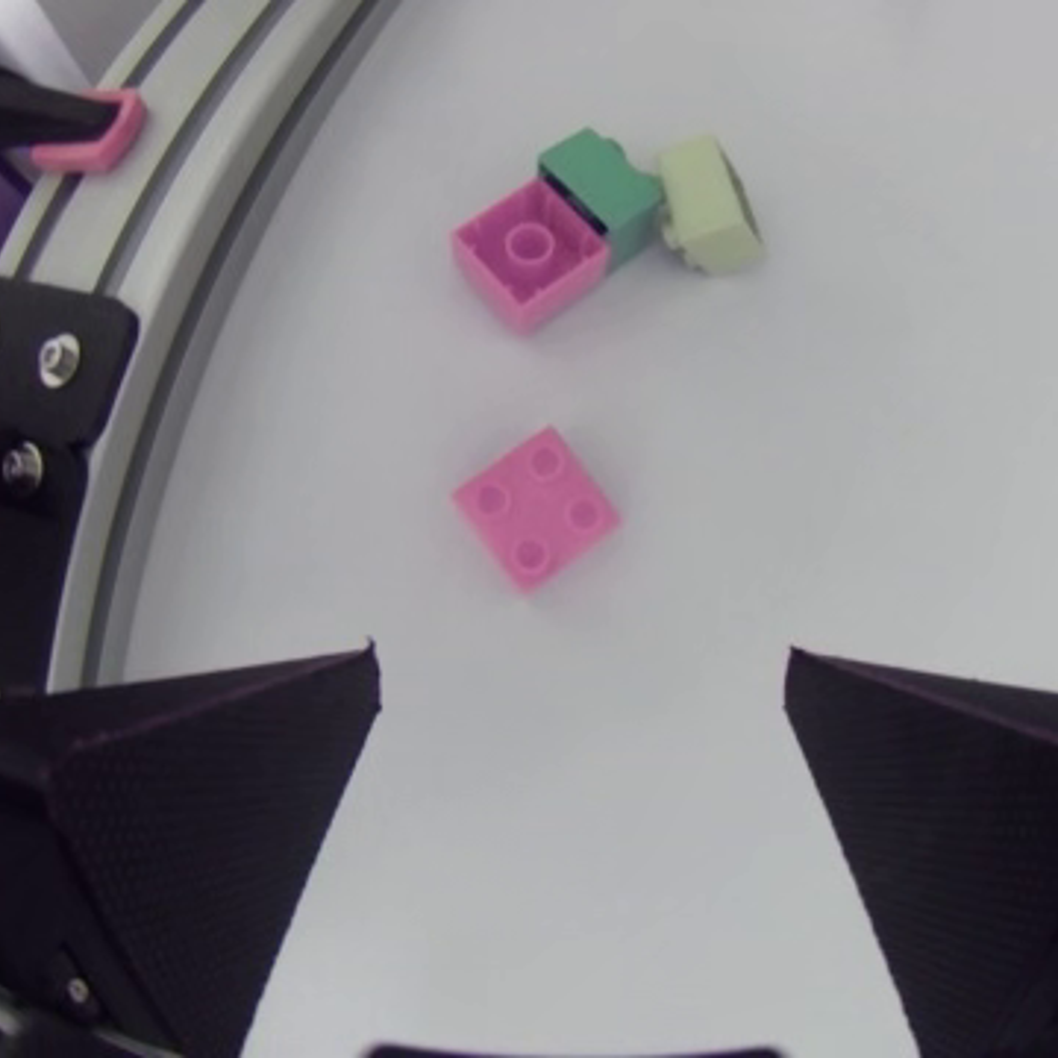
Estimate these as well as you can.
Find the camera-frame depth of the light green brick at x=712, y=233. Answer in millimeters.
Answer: 171 millimeters.
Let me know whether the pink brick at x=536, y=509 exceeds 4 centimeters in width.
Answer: No.
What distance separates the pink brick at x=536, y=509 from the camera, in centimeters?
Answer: 16 centimeters.
